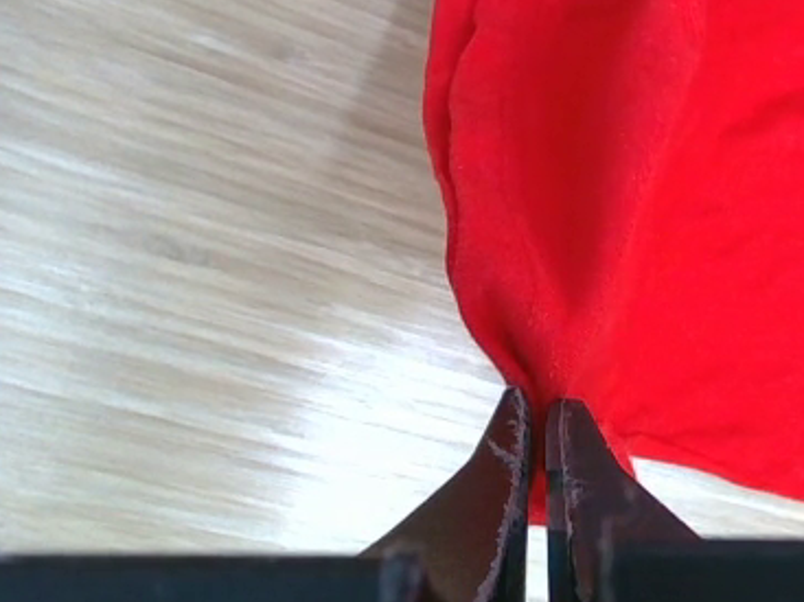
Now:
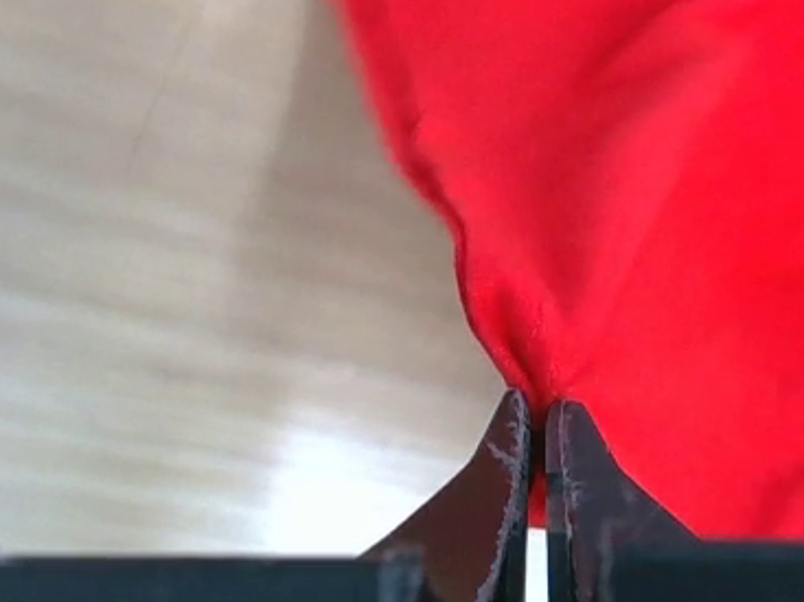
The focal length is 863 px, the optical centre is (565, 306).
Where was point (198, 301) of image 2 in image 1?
[221, 155]
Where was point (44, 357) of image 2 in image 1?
[10, 217]
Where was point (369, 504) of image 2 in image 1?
[433, 445]
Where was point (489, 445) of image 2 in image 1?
on the gripper
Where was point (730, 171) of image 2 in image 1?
out of view
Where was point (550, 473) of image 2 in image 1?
on the gripper
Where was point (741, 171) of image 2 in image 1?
out of view
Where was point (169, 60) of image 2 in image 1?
out of view
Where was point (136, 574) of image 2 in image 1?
on the gripper
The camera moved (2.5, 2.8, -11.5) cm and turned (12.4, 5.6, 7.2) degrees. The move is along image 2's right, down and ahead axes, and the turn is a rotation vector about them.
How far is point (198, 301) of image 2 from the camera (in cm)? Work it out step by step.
Same point in image 1: (221, 155)
Lens distortion: small
Without the rotation = (221, 155) rotated by (-12.4, -5.6, -7.2) degrees = (117, 392)
Parallax in y = 392 - 301 = 91 px
Pixels from centre = 392 - 306 = 86 px
Depth = (focal length * move down - pixels from centre * move ahead) / parallax = (863 * 2.8 - 86 * (-11.5)) / 91 = (2416.4 - (-989)) / 91 = 3405.4 / 91 = 37.4 cm
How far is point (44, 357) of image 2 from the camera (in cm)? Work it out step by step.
Same point in image 1: (10, 217)
Lens distortion: small
Without the rotation = (10, 217) rotated by (-12.4, -5.6, -7.2) degrees = (-120, 487)
Parallax in x = -120 - 44 = -164 px
Pixels from centre = -120 - 565 = -685 px
Depth = (focal length * move right - pixels from centre * move ahead) / parallax = (863 * 2.5 - (-685) * (-11.5)) / (-164) = (2157.5 - 7877.5) / (-164) = -5720 / (-164) = 34.9 cm
